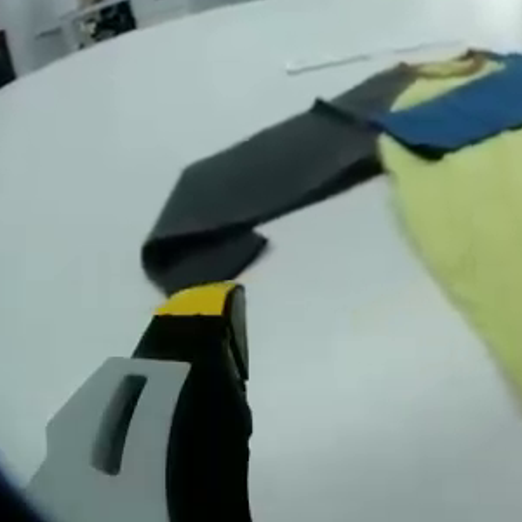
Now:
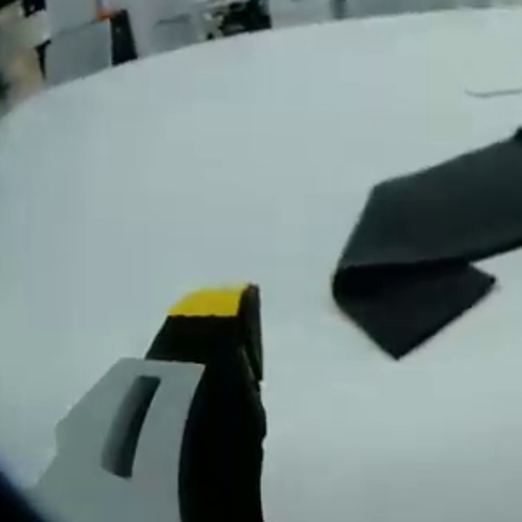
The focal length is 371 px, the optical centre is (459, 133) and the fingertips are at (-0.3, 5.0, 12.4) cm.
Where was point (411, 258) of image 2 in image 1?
[200, 227]
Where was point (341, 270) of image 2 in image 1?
[148, 244]
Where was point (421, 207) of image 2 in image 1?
[215, 182]
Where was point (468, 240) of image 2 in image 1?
[246, 208]
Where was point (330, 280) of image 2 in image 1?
[141, 253]
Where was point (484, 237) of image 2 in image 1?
[259, 204]
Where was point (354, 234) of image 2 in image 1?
[162, 212]
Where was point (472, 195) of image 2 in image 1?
[260, 166]
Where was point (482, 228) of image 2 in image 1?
[260, 196]
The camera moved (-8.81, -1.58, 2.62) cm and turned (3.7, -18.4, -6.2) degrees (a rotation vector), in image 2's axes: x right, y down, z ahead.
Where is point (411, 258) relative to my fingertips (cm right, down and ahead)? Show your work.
Same point in image 1: (200, 227)
Lens distortion: too large to triangulate
Depth by eye ≈ 23.9 cm
Right of the camera ≈ -3.2 cm
Down from the camera ≈ 8.5 cm
Offset = (right, down, depth) - fingertips = (-3.2, 8.5, 23.9) - (-0.3, 5.0, 12.4) = (-2.9, 3.5, 11.5) cm
Between the fingers? no
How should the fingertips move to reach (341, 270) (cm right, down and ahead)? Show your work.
Same point in image 1: (148, 244)
Lens distortion: too large to triangulate
Depth by eye ≈ 22.0 cm
Right of the camera ≈ -7.6 cm
Down from the camera ≈ 8.9 cm
Offset = (right, down, depth) - fingertips = (-7.6, 8.9, 22.0) - (-0.3, 5.0, 12.4) = (-7.3, 3.9, 9.6) cm
Between the fingers? no
